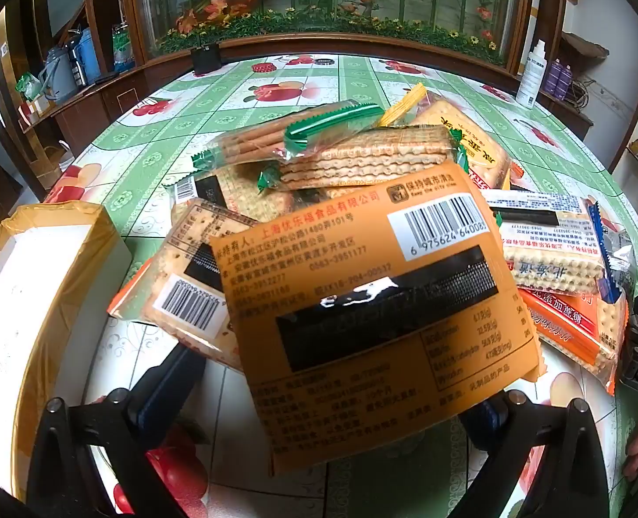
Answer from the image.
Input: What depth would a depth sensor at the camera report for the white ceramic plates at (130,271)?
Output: No white ceramic plates in this image
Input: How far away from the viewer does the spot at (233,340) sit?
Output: 0.082 meters
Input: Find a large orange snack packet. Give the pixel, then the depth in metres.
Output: (364,307), 0.067 meters
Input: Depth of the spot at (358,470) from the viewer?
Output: 0.080 meters
